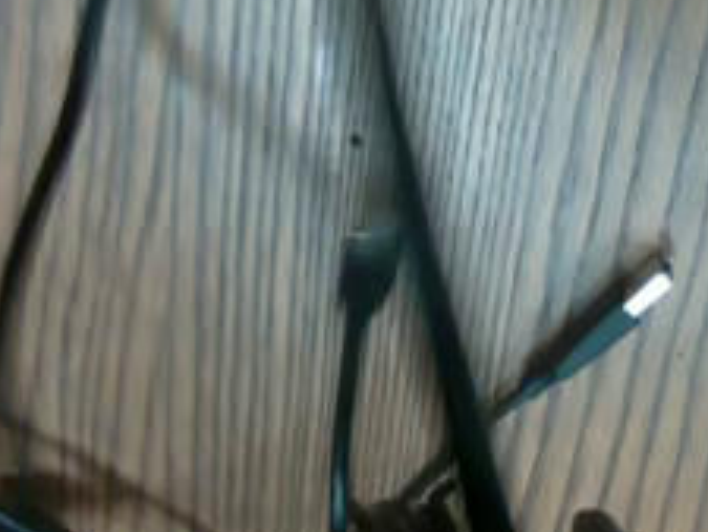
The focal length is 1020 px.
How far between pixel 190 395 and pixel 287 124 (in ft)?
0.273

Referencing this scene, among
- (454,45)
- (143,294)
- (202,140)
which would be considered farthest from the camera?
(143,294)

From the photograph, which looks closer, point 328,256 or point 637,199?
point 637,199

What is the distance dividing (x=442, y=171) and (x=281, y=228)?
44 mm

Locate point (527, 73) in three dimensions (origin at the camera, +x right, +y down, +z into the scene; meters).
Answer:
(0.041, -0.045, 0.234)

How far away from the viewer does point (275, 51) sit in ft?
0.798

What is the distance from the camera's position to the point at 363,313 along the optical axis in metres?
0.269

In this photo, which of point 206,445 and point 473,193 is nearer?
point 473,193

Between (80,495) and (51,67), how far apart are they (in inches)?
4.92

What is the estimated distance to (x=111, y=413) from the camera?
29.6 cm

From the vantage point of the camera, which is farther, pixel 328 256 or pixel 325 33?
pixel 328 256

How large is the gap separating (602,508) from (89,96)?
0.567ft

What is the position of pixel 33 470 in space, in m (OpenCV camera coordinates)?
(-0.088, 0.057, 0.309)

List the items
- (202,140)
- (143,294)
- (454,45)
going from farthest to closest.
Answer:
1. (143,294)
2. (202,140)
3. (454,45)

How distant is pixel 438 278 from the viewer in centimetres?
26.1

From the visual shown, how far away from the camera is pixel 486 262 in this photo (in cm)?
25.7

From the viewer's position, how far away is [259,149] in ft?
0.836

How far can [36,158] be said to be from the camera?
26.7cm

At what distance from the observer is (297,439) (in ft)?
0.948

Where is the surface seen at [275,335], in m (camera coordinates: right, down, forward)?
(-0.019, 0.018, 0.276)

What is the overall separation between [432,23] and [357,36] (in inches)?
0.71

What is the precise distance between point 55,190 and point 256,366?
6.8 centimetres

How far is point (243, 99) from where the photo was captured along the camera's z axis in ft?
0.820
